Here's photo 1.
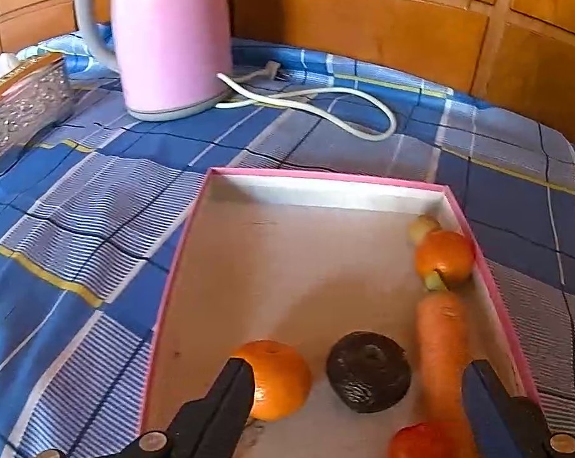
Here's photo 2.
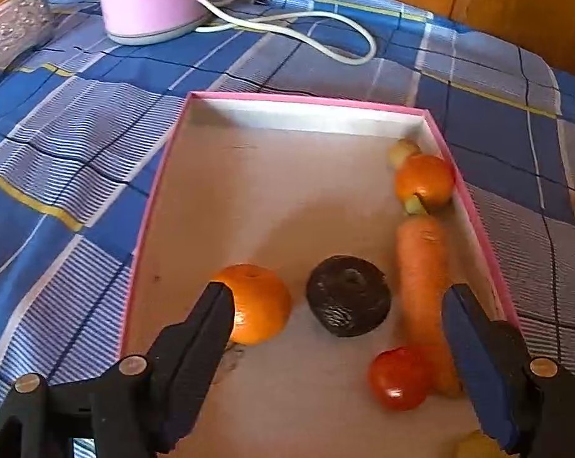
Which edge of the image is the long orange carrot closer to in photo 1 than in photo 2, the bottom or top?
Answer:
bottom
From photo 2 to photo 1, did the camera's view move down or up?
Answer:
up
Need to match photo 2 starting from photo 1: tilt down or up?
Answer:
down
